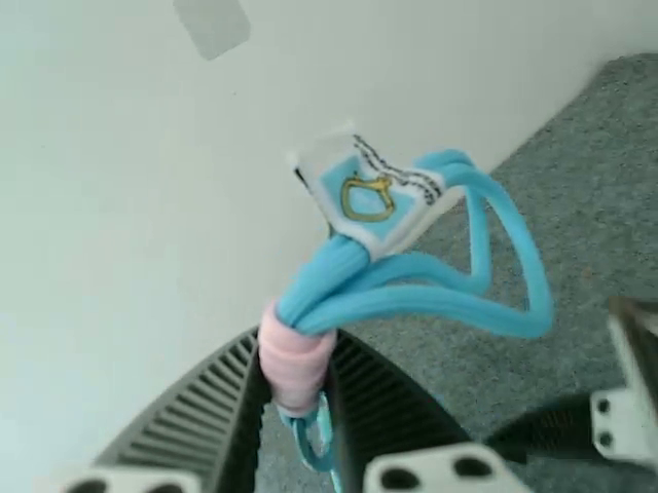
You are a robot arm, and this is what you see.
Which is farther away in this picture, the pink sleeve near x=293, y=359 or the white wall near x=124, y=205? The white wall is farther.
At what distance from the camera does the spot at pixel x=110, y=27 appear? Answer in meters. The spot at pixel x=110, y=27 sits about 0.402 m away.
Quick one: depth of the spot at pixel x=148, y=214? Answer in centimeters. Roughly 46.9 cm from the viewpoint.
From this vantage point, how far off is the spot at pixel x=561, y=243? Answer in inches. It's 19.1 in away.
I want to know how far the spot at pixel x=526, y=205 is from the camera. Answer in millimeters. I'd say 543 mm.
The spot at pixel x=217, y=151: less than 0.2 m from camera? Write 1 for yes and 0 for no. 0
